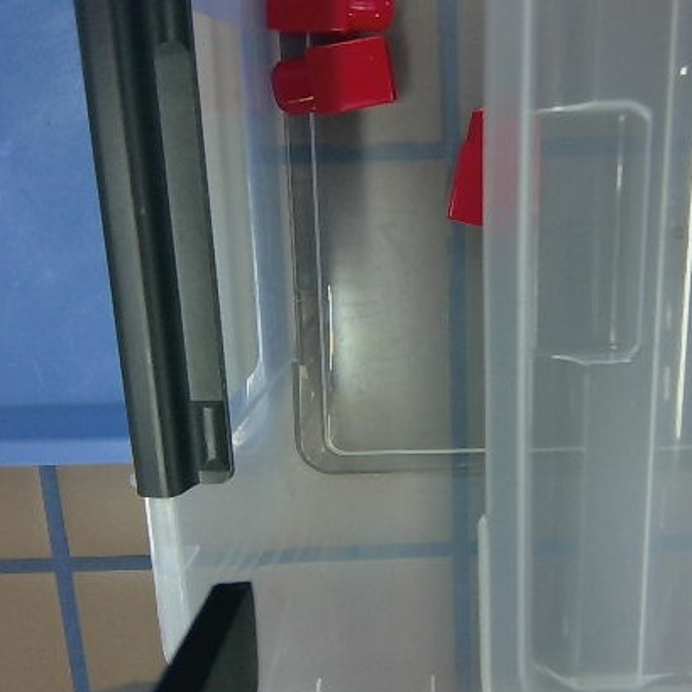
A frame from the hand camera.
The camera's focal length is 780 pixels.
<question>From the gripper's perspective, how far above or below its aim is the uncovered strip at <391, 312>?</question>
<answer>Up 0.028 meters</answer>
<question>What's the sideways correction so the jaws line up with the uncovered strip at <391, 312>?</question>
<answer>Left 0.035 meters</answer>
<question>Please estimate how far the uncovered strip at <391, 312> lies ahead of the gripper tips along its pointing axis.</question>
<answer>About 0.277 meters</answer>
